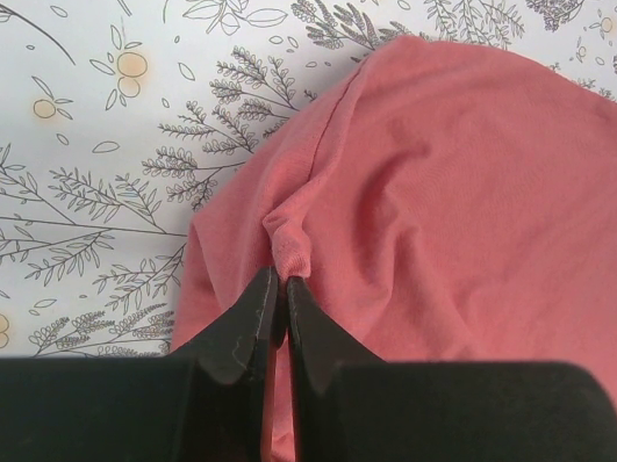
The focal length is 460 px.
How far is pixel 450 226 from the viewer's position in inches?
10.51

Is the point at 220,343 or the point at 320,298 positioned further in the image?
the point at 320,298

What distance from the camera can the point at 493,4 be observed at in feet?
0.863

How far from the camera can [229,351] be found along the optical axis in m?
0.082

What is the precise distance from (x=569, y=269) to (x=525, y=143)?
3.60 inches

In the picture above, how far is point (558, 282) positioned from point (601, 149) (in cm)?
9.1

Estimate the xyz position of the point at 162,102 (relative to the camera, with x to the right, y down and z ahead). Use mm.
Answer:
(-68, -59, 206)

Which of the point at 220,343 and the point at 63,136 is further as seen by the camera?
the point at 63,136

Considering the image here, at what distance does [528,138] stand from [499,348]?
0.431ft

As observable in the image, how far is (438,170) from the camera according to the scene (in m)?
0.256

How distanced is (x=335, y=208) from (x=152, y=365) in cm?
20.7

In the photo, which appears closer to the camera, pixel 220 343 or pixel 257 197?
pixel 220 343

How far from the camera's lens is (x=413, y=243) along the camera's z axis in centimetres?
24.5

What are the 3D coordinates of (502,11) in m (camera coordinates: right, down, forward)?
(0.112, -0.127, 0.266)

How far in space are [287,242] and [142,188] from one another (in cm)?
9.1

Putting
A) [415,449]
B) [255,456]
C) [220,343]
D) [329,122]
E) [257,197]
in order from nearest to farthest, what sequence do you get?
[415,449], [255,456], [220,343], [257,197], [329,122]

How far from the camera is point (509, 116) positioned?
0.274 meters

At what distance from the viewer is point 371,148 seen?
24.3 centimetres

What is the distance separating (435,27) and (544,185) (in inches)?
4.73

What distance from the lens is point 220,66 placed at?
8.40 inches

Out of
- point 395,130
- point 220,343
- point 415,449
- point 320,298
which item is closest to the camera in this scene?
point 415,449

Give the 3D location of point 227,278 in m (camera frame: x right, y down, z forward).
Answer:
(-0.031, 0.018, 0.175)

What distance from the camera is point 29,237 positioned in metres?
0.194
